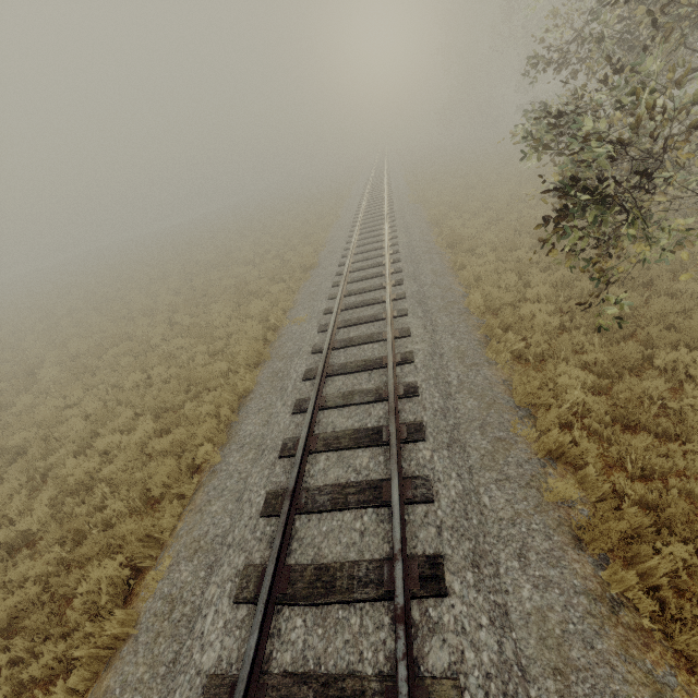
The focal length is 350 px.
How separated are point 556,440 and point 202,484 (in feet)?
19.4

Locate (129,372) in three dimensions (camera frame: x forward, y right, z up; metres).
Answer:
(12.02, -7.57, -0.81)

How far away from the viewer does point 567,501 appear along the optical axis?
4.47 meters

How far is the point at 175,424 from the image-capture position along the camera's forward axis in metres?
8.28

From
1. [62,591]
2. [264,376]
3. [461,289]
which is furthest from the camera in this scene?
[461,289]

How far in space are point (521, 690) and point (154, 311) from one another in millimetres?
18317

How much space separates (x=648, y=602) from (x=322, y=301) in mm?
9816

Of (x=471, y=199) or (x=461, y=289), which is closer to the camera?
(x=461, y=289)

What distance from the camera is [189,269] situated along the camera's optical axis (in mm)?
22375

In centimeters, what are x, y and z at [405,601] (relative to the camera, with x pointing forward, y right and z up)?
(357, 58, -259)

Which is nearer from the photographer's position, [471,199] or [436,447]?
[436,447]

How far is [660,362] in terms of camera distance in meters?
5.82

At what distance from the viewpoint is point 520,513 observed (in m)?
4.34

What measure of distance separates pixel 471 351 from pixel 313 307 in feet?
19.4

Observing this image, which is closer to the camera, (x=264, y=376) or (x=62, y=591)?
(x=62, y=591)

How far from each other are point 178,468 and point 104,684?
3490 mm

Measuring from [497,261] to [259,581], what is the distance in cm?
1131

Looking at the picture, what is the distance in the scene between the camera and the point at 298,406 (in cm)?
699

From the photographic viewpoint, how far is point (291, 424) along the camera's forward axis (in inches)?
262

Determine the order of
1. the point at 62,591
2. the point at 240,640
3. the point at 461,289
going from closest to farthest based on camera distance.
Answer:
the point at 240,640, the point at 62,591, the point at 461,289
